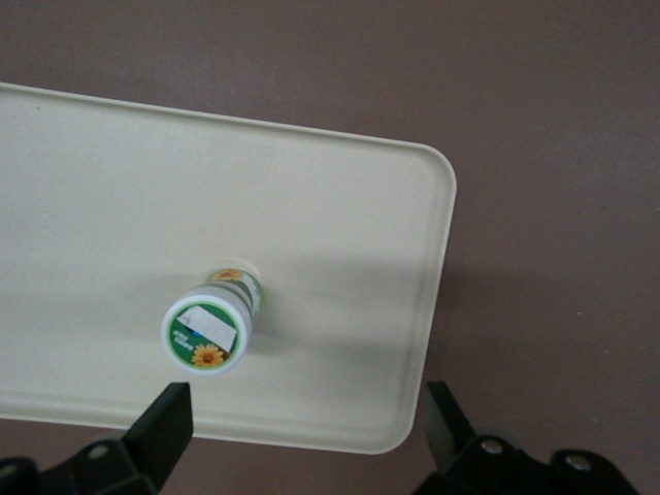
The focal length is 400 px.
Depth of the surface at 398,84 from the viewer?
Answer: 31.2 cm
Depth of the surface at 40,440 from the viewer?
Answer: 34.7 cm
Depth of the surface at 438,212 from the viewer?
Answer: 32.6 cm
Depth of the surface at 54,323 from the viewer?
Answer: 33.0 cm
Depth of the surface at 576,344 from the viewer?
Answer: 35.5 cm
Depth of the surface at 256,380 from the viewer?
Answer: 34.7 cm
